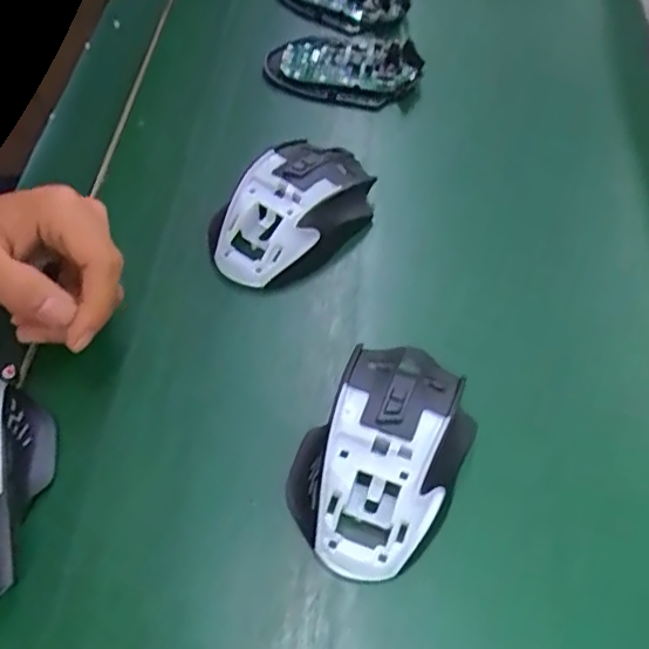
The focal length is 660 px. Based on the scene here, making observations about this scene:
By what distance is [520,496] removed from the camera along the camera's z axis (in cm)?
81.2

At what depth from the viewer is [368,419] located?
0.307m

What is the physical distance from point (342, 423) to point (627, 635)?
35.0 centimetres

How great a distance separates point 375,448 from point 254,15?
1.298ft

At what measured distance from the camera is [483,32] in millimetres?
505

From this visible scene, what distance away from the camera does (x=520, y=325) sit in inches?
31.89

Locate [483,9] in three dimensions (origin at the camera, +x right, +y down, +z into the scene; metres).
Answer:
(0.120, -0.238, 0.503)

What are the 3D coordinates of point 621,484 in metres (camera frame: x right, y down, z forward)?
(0.324, 0.174, 0.723)

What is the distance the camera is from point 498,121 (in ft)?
1.840

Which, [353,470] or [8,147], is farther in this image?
[8,147]

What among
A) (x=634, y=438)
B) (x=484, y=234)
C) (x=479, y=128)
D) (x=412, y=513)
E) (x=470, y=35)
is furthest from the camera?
(x=484, y=234)

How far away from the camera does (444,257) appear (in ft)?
2.689

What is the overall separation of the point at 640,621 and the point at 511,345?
40.0 centimetres

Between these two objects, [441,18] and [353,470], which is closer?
[353,470]

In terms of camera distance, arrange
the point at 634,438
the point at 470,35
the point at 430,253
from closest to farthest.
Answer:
the point at 470,35
the point at 634,438
the point at 430,253

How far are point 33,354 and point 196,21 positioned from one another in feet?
1.042

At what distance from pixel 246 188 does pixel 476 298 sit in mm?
497

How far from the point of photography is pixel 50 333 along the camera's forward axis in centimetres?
32.8

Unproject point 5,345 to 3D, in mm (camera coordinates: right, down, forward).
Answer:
(-176, 11, 365)

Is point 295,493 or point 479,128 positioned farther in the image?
point 479,128

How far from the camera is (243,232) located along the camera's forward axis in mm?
393

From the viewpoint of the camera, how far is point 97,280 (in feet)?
1.029

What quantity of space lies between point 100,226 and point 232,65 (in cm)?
22.7
